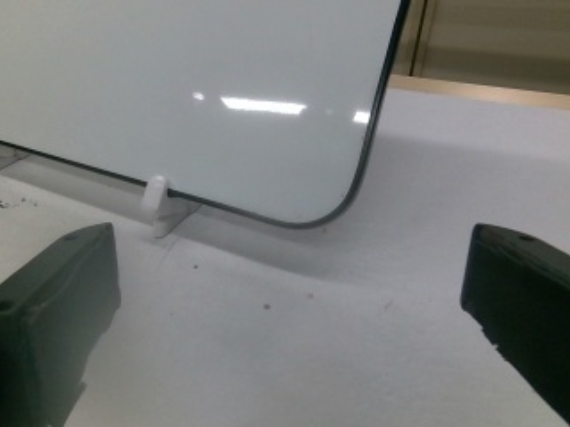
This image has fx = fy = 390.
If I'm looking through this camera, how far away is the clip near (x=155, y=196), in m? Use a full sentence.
Looking through the camera, the clip near (x=155, y=196) is about 0.204 metres away.
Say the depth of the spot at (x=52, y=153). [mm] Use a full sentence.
Seen from the camera, the spot at (x=52, y=153) lies at a depth of 239 millimetres.
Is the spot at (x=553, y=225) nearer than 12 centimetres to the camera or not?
No.
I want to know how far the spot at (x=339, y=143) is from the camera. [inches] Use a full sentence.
The distance from the camera to the spot at (x=339, y=143) is 7.2 inches.
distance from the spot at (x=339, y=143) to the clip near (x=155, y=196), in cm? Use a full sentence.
distance from the spot at (x=339, y=143) to the clip near (x=155, y=196) is roughly 10.0 centimetres
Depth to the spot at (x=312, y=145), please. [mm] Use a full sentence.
Measured from the camera, the spot at (x=312, y=145) is 186 millimetres away.
